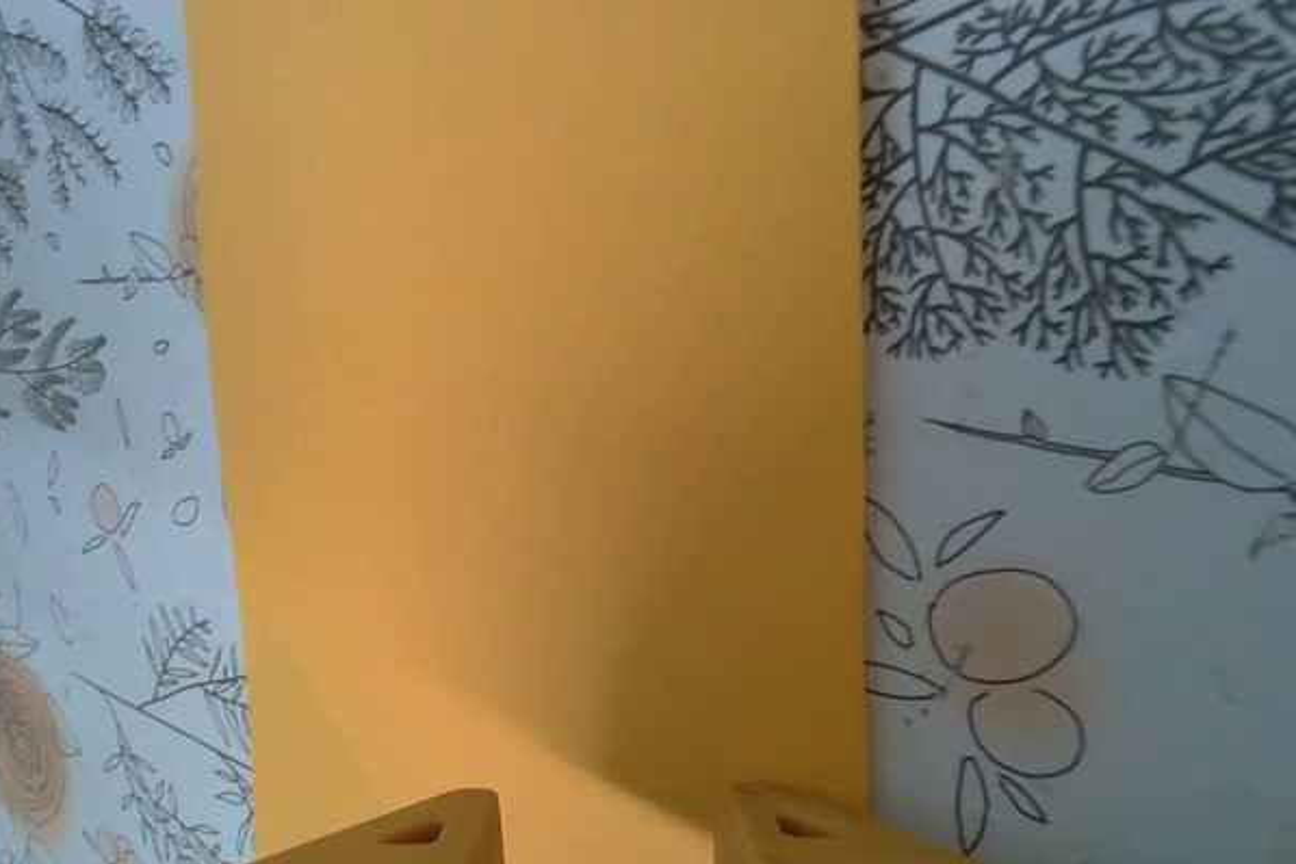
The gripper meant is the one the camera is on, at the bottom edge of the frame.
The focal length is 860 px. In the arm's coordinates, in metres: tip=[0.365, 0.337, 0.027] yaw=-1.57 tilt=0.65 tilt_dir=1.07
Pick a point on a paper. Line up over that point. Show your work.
Paper: at (536, 390)
Where the gripper would land: (651, 796)
Error right in the image: about -0.015 m
Error up in the image: about 0.047 m
Image right, in the arm's axes = (cos(yaw), sin(yaw)) = (cos(-1.57), sin(-1.57)) = (0.001, -1.000)
Image up, in the arm's axes = (-sin(yaw), cos(yaw)) = (1.000, 0.001)
Move = error right * image right + error up * image up = -0.015 * (0.001, -1.000) + 0.047 * (1.000, 0.001) = (0.047, 0.015) m
Goal = tip + move = (0.365, 0.337) + (0.047, 0.015) = (0.412, 0.352) m
Length of the move = sqrt(0.047^2 + 0.015^2) = 0.049 m
Lined up before the move (within 0.02 m)? 0.049 >= 0.02, so no
